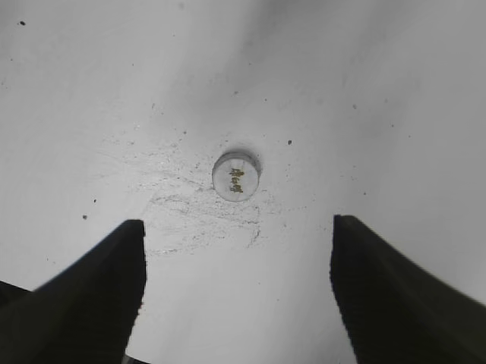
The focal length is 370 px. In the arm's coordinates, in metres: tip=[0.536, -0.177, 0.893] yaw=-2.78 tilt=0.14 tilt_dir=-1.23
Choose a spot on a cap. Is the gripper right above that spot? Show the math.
Cap: at (236, 174)
Where the gripper would land: (237, 162)
Error right in the image ~ -0.001 m
Error up in the image ~ -0.007 m
Image right, in the arm's axes = (cos(yaw), sin(yaw)) = (cos(-2.78), sin(-2.78)) = (-0.935, -0.354)
Image up, in the arm's axes = (-sin(yaw), cos(yaw)) = (0.354, -0.935)
Move = error right * image right + error up * image up = -0.001 * (-0.935, -0.354) + (-0.007) * (0.354, -0.935) = (-0.002, 0.007) m
New position = tip + move = (0.536, -0.177) + (-0.002, 0.007) = (0.534, -0.170) m
Distance to move = sqrt((-0.002)**2 + 0.007**2) = 0.007 m
Lined up (within 0.02 m)? 0.007 < 0.02, so yes
